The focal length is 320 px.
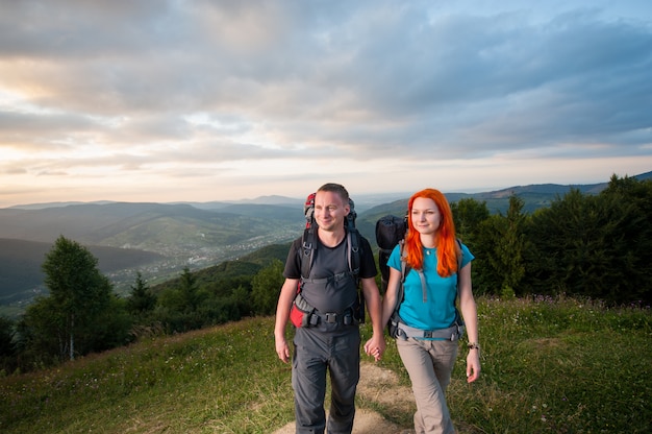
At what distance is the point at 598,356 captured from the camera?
5.97 metres

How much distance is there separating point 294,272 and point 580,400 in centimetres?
481

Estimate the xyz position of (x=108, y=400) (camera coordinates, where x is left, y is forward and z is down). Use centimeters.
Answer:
(524, 763, 441)

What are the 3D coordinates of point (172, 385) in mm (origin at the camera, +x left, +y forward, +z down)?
(3725, 7668, 4079)

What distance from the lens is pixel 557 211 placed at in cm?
2880

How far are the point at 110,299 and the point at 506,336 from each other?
3634 cm

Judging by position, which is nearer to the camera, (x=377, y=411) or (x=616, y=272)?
(x=377, y=411)

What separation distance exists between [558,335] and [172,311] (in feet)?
135

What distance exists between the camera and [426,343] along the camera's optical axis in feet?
10.6

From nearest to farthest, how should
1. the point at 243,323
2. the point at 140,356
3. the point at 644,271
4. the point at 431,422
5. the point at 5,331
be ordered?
the point at 431,422, the point at 140,356, the point at 243,323, the point at 644,271, the point at 5,331

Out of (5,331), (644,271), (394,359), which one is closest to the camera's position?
(394,359)

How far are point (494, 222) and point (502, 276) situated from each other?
5356 millimetres

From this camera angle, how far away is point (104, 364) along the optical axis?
10.1 m

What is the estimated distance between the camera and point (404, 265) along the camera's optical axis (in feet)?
10.8

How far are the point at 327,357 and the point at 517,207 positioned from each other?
32.9 metres

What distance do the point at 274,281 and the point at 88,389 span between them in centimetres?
4452

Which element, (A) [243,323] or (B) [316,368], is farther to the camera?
(A) [243,323]

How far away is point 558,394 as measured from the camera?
15.9ft

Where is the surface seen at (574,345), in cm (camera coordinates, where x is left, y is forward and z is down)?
(-514, 654, 266)

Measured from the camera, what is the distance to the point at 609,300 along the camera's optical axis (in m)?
25.8

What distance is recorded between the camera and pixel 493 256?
31.3 meters

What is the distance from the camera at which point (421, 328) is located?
321cm

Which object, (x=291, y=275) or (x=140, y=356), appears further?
(x=140, y=356)
